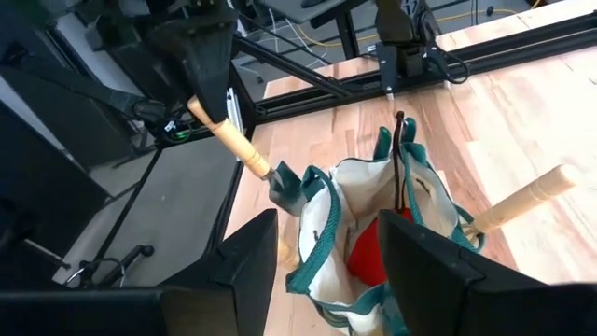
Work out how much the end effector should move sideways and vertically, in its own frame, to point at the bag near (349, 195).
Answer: right 4.3 centimetres; down 10.3 centimetres
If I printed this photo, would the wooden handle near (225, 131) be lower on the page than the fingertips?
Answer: no
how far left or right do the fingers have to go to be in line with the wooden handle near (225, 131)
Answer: left 7.5 centimetres
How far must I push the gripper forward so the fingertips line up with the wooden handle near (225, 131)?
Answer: about 14.5 centimetres
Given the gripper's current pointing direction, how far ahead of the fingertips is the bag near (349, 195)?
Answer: about 23.3 centimetres
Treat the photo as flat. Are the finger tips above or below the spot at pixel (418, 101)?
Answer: below
